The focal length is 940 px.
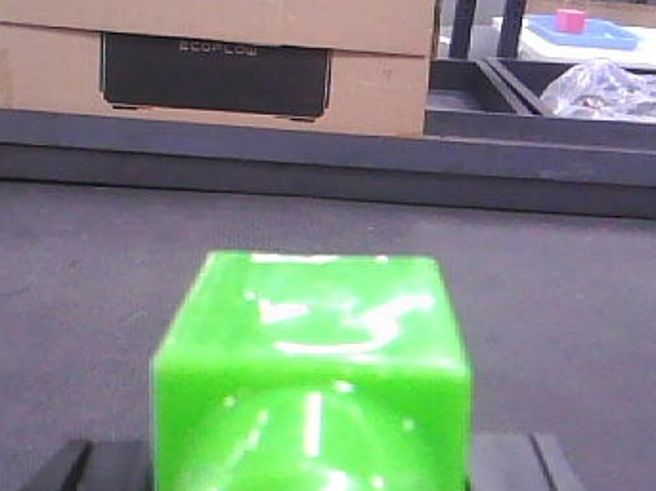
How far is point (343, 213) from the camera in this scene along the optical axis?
98.8cm

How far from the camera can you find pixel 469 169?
100.9 centimetres

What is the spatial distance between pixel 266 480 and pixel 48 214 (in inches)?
34.36

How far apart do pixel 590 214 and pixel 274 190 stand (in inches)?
13.51

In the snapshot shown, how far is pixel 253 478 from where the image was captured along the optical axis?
0.278 ft

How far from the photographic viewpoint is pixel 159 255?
850 millimetres

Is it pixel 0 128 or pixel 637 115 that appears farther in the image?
pixel 637 115

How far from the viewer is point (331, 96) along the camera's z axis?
99.6cm

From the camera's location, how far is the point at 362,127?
1010 millimetres

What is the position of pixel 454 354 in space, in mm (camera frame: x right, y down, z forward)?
(13, 11, 99)

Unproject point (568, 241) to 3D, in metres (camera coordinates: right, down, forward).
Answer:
(0.242, -0.004, 0.971)

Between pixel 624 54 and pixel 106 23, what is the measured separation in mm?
1510

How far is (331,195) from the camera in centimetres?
101.8

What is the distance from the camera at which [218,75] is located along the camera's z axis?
3.214 ft

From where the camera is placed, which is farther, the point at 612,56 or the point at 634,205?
the point at 612,56

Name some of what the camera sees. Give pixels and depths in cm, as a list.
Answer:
- cardboard box [211, 16]: 95.8 cm

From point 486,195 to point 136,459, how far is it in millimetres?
947

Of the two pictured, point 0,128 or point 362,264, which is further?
point 0,128
